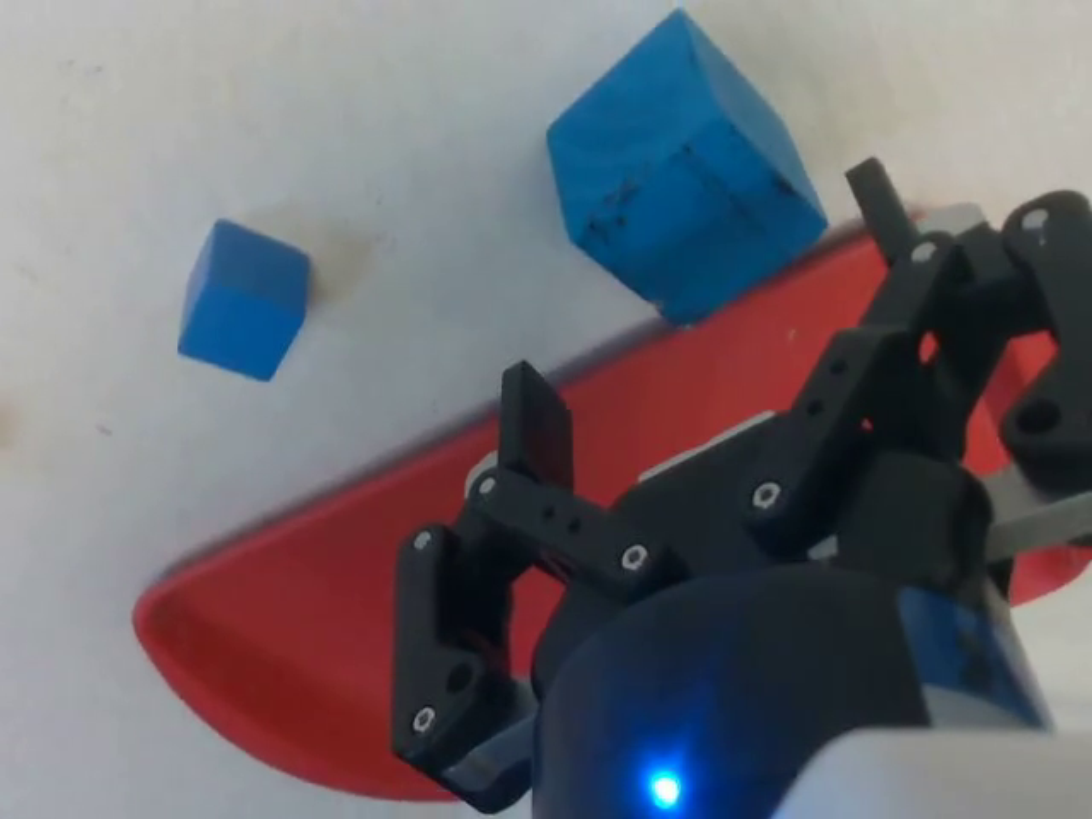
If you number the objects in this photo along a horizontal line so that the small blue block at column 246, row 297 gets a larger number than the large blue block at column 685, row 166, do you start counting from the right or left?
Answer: Right.
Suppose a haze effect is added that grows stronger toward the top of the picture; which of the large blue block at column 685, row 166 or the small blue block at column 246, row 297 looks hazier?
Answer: The large blue block.
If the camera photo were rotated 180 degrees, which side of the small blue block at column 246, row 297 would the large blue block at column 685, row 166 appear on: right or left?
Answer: Left.
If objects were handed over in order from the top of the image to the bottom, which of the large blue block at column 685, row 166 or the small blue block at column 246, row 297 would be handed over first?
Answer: The large blue block.
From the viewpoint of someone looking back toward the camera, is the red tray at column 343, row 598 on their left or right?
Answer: Right.
